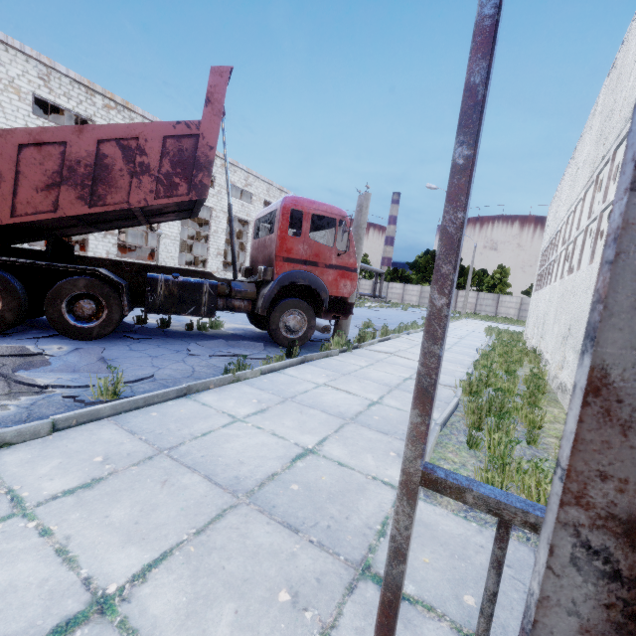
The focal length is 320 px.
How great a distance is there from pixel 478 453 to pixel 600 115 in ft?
31.3

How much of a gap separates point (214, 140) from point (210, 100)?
0.74 meters

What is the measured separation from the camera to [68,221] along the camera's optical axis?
6.41m

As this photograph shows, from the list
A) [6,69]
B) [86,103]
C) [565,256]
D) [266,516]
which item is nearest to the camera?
[266,516]

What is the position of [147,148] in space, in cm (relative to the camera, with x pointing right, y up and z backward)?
(-325, 323, -607)

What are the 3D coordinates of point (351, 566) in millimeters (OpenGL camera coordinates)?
(210, -1572, -2008)

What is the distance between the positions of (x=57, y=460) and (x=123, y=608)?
5.35 feet

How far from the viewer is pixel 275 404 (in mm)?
4434

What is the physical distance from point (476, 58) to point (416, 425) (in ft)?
4.37

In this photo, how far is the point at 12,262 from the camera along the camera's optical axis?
562 cm

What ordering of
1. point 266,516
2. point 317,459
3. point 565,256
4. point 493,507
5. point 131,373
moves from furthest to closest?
point 565,256, point 131,373, point 317,459, point 266,516, point 493,507

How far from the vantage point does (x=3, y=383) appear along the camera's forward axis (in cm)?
401

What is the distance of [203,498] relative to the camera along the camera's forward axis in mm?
2441

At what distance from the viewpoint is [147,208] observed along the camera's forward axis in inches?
264

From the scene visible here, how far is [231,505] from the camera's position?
241cm

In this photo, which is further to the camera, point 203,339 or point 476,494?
point 203,339

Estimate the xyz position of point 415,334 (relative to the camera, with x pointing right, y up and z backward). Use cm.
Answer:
(460, -77, -1495)

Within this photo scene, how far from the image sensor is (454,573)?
205cm

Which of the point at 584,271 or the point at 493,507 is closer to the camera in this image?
the point at 493,507

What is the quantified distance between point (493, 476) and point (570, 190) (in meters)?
12.1

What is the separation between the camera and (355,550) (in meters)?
2.14

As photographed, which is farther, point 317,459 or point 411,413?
point 317,459

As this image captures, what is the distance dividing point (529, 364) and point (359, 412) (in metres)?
8.88
